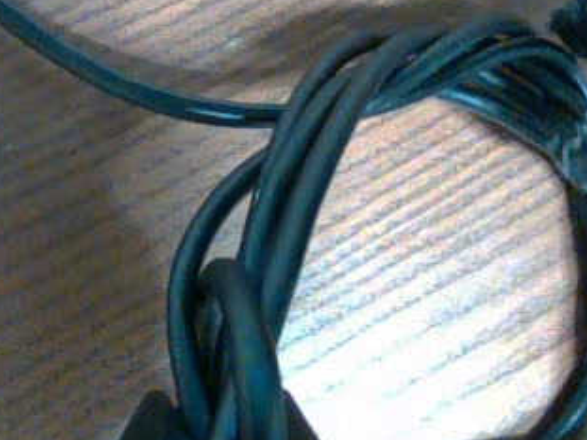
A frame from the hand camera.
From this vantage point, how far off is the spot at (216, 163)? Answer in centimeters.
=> about 12.6 cm
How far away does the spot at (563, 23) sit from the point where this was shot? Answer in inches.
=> about 5.3 in
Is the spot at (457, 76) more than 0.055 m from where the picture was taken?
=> yes
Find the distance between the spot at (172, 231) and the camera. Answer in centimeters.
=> about 12.3 cm
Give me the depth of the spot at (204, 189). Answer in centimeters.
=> about 12.5 cm
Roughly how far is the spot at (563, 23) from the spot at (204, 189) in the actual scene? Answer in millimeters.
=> about 83 mm
